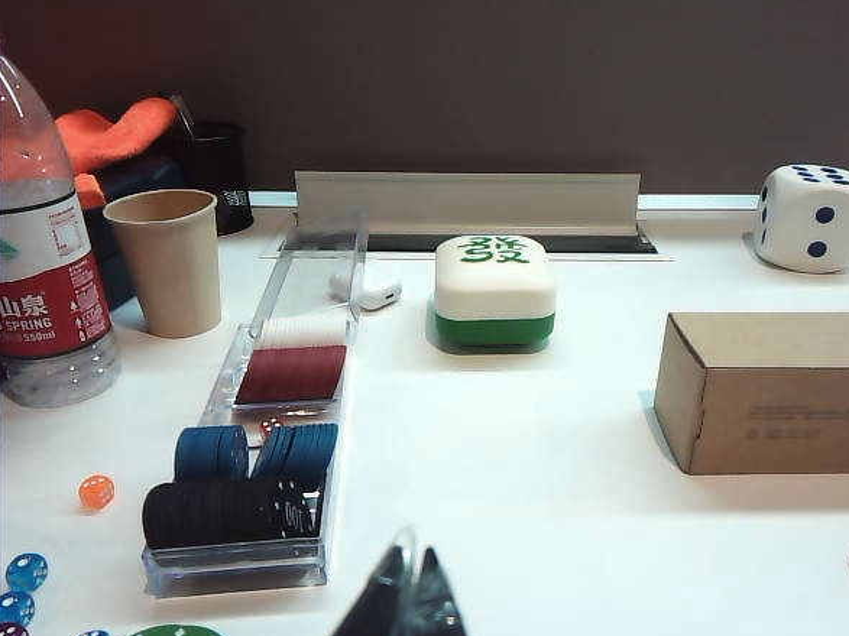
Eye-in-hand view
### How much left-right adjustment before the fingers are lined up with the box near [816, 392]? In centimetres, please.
18.3 centimetres right

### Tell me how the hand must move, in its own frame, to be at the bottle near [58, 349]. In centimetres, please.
24.0 centimetres left, then 13.1 centimetres down, then 26.5 centimetres forward

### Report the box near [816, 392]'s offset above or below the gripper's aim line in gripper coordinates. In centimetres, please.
12.1 centimetres down

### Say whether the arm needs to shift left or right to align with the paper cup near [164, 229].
Left

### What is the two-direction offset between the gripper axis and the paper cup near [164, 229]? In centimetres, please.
20.1 centimetres left, then 8.6 centimetres down

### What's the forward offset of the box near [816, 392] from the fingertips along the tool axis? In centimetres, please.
About 21.3 centimetres

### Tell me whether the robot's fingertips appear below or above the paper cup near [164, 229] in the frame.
Below

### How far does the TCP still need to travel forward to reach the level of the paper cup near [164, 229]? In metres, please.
About 0.345 metres

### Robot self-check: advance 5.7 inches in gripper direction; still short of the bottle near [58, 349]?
Yes

